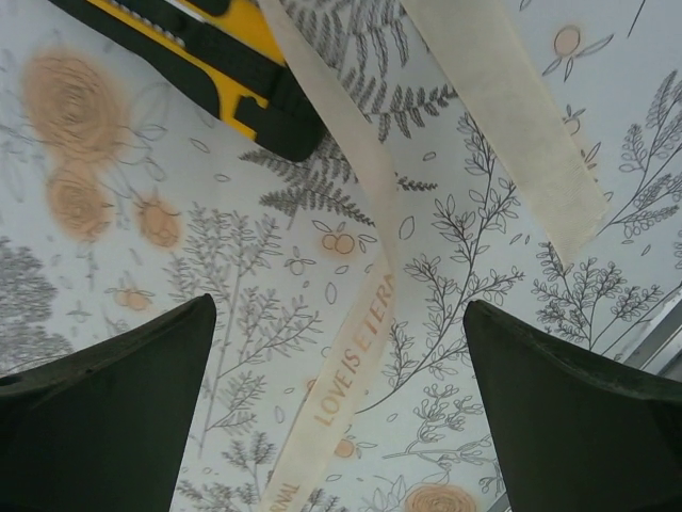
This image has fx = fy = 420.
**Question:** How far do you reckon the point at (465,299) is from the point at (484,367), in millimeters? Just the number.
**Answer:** 52

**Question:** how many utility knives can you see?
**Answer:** there's one utility knife.

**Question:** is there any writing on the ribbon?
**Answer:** yes, there's writing on it

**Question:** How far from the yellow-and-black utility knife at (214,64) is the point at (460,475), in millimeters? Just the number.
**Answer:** 223

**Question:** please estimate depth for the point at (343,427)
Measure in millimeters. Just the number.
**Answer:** 218

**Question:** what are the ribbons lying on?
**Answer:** a white surface with a plant and flower print

